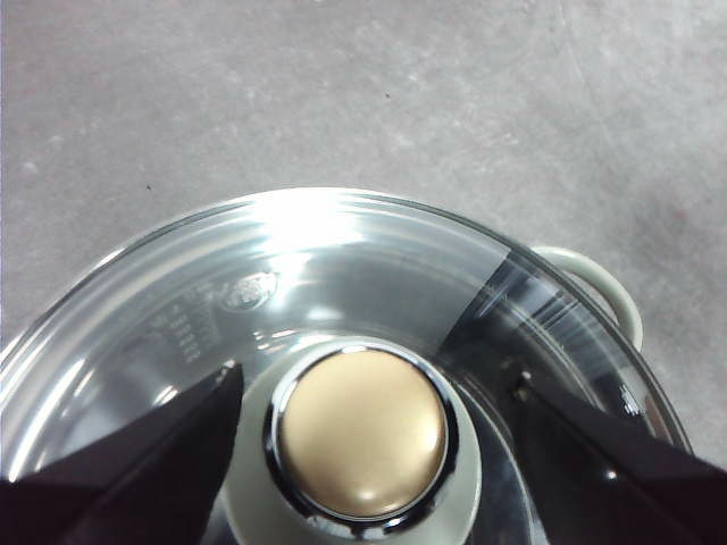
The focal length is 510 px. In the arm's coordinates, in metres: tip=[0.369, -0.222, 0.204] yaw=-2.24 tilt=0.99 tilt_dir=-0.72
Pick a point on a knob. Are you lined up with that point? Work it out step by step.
Knob: at (361, 426)
Going straight down, the gripper lands at: (371, 377)
Error right in the picture ≈ -0.002 m
Error up in the picture ≈ -0.015 m
Picture right, in the arm's axes = (cos(yaw), sin(yaw)) = (cos(-2.24), sin(-2.24)) = (-0.620, -0.784)
Picture up, in the arm's axes = (-sin(yaw), cos(yaw)) = (0.784, -0.620)
Move = error right × picture right + error up × picture up = -0.002 × (-0.620, -0.784) + (-0.015) × (0.784, -0.620) = (-0.011, 0.011) m
New position = tip + move = (0.369, -0.222) + (-0.011, 0.011) = (0.358, -0.211) m
Length of the move = √((-0.011)² + 0.011²) = 0.016 m
Lined up (within 0.02 m)? 0.016 < 0.02, so yes
